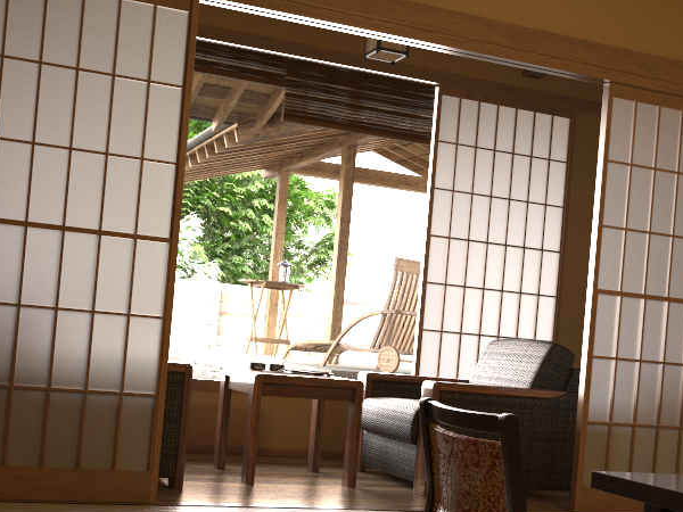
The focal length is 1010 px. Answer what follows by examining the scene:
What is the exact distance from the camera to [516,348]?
5.26m

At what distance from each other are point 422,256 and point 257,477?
77.6 inches

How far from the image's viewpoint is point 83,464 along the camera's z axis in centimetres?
625

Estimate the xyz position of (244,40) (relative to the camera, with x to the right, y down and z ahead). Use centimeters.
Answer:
(-55, -120, 572)

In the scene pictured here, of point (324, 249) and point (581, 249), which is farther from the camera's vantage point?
point (324, 249)

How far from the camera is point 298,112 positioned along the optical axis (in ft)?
19.4

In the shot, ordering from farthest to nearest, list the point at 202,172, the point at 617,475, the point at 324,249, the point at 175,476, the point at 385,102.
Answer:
the point at 324,249 > the point at 202,172 > the point at 385,102 > the point at 175,476 > the point at 617,475

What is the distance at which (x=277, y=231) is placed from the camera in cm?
1058

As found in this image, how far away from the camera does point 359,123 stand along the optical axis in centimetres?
605

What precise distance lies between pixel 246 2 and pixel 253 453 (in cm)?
192

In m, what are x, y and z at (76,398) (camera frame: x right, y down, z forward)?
(-1.67, 0.90, 6.26)

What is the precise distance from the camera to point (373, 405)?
16.8 feet

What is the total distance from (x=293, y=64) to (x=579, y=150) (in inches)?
77.7

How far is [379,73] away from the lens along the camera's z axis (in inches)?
239

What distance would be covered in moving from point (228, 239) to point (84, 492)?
15.5m

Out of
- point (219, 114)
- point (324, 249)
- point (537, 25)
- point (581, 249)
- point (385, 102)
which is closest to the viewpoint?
point (537, 25)

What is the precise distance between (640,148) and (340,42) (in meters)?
3.20

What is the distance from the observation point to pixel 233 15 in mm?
5710

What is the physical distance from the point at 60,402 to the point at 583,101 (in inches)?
150

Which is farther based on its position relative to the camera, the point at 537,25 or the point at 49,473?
the point at 537,25

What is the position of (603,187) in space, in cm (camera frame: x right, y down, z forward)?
(117, -30, 460)

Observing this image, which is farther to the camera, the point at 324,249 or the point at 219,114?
the point at 324,249

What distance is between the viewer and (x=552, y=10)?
14.8ft
